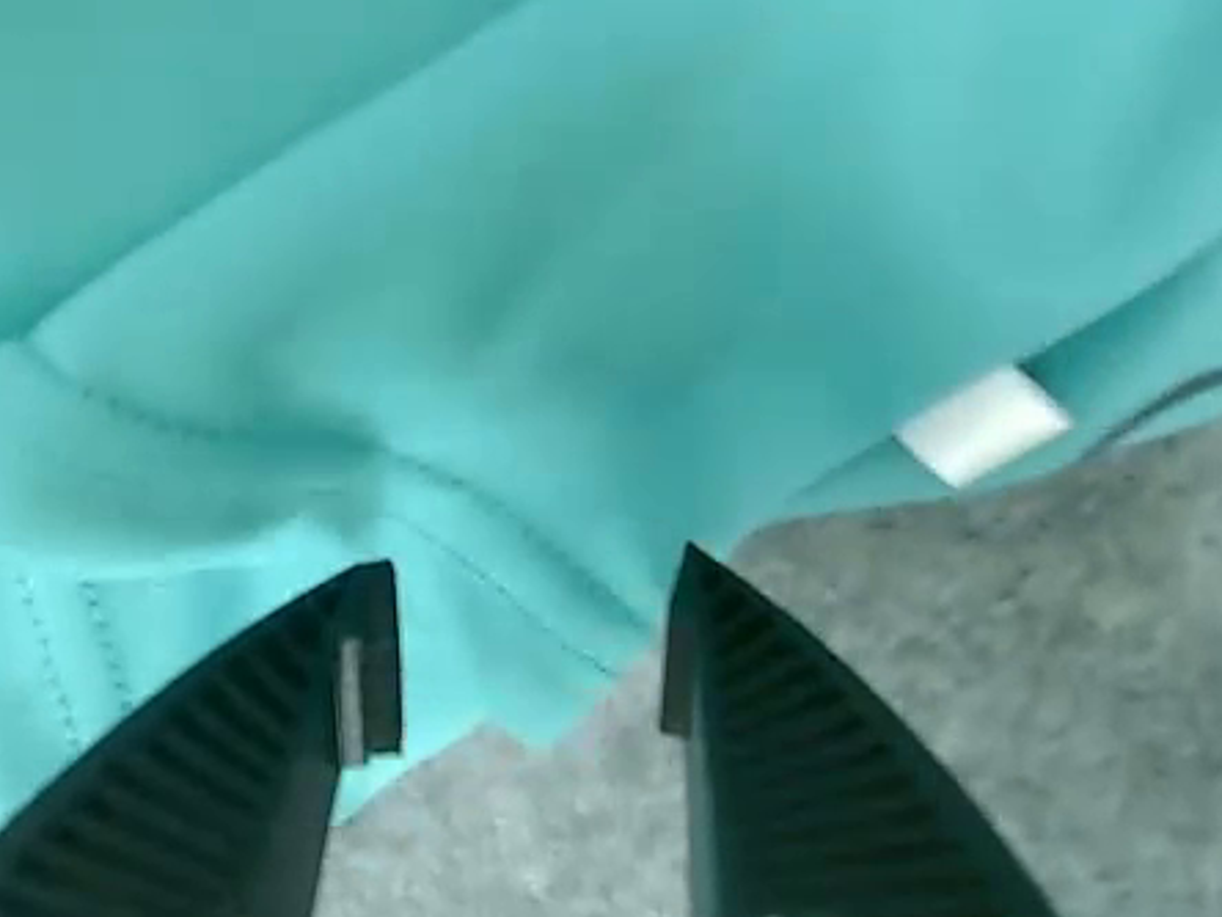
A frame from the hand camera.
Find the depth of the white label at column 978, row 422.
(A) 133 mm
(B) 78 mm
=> (A) 133 mm
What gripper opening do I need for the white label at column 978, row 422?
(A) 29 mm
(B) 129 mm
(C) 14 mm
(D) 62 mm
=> (C) 14 mm
